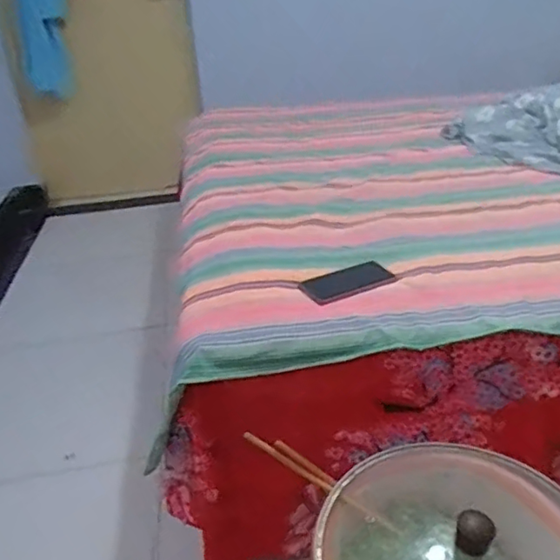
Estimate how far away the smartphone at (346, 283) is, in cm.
102.7
